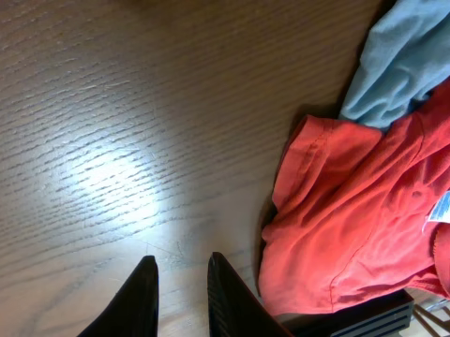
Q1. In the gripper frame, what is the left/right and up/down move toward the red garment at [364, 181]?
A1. To center the red garment at [364, 181] on the tool axis, the gripper moves 126 millimeters to the right and 24 millimeters down.

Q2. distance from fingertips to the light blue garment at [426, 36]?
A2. The distance separating the light blue garment at [426, 36] from the fingertips is 213 millimeters.

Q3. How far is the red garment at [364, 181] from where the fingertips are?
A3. Measured from the fingertips, the red garment at [364, 181] is 172 millimeters away.

